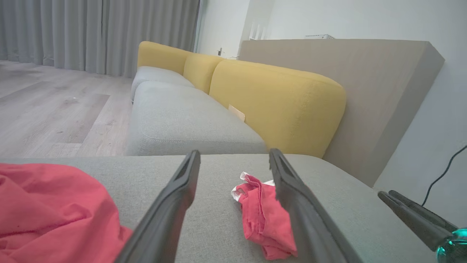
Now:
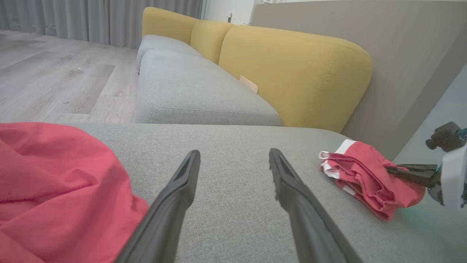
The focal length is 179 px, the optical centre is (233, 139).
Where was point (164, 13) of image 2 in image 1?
[159, 47]
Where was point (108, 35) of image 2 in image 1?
[105, 66]
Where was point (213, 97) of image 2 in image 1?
[201, 128]
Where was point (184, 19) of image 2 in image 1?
[177, 52]
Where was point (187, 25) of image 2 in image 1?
[180, 58]
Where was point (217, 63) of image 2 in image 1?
[208, 92]
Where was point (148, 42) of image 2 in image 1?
[143, 74]
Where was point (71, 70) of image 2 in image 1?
[66, 100]
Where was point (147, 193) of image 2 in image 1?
[133, 223]
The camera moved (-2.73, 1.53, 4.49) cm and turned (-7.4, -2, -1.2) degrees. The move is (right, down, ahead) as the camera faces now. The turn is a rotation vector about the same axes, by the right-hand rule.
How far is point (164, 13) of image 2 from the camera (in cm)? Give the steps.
Match in image 1: (159, 47)
Lens distortion: small
Corrected for the turn = (159, 47) rotated by (7.4, 2, 1.2) degrees = (163, 15)
Disparity in y = 15 − 13 = 2 px, too small to triangulate
Depth ≈ 228.0 cm
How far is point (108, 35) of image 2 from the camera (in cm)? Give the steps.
Match in image 1: (105, 66)
Lens distortion: small
Corrected for the turn = (105, 66) rotated by (7.4, 2, 1.2) degrees = (108, 37)
Disparity in y = 37 − 35 = 2 px, too small to triangulate
Depth ≈ 279.1 cm
